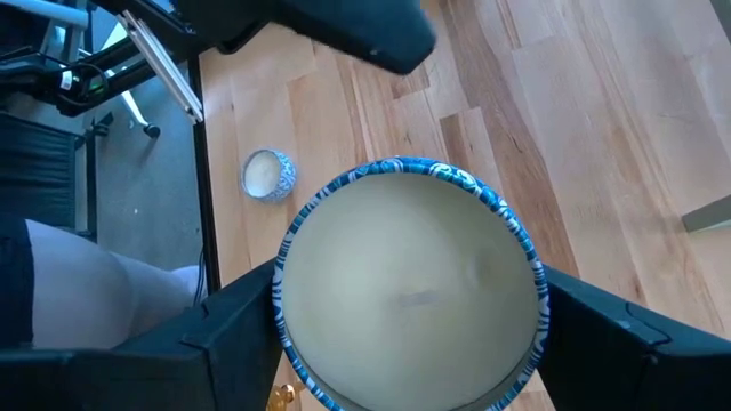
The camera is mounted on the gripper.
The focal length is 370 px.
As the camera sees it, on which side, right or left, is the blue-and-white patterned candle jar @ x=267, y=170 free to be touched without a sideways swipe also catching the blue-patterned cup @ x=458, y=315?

left

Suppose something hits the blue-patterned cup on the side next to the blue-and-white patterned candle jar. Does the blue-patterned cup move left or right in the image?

right

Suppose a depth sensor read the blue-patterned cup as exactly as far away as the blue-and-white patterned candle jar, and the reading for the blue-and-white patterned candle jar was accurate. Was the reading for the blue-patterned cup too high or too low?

too high

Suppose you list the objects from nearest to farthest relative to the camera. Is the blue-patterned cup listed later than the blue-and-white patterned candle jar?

no

